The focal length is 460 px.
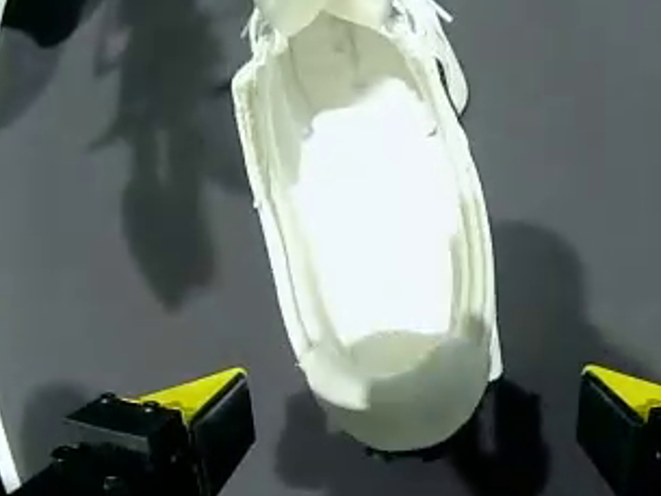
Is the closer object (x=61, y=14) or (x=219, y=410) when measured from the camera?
(x=219, y=410)

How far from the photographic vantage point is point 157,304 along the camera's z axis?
26.8 cm

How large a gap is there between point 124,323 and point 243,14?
0.753 ft

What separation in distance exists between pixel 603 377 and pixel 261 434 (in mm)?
188

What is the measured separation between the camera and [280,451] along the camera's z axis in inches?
9.11

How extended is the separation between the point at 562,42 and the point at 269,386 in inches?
10.61

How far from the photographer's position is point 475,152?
0.785 ft

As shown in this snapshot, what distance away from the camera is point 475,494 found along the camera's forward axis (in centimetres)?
20.2

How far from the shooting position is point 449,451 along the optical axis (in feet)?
0.69

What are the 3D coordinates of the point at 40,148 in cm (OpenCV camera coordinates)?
(-25.4, -7.7, 33.2)

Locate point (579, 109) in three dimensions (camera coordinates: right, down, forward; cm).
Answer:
(14.2, -8.0, 22.9)

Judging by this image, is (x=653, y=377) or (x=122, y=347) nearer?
(x=653, y=377)

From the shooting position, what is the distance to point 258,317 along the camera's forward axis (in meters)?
0.25

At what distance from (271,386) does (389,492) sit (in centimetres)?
8.3

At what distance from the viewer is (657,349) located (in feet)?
0.63

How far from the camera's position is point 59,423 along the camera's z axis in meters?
0.27

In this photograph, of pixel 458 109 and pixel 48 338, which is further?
pixel 48 338

